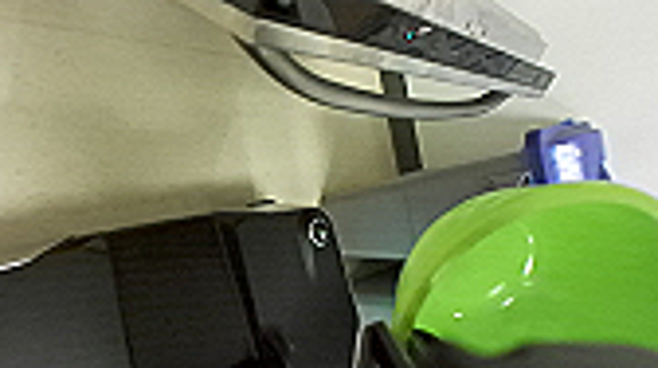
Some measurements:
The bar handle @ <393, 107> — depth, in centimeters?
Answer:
42.1 cm
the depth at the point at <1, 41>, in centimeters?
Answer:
66.4 cm
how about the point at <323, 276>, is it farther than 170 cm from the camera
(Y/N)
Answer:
N
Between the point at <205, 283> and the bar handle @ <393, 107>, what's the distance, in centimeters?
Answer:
40.9 cm
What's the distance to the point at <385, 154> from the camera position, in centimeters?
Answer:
145.4 cm
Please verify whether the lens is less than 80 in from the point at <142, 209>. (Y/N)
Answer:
Y
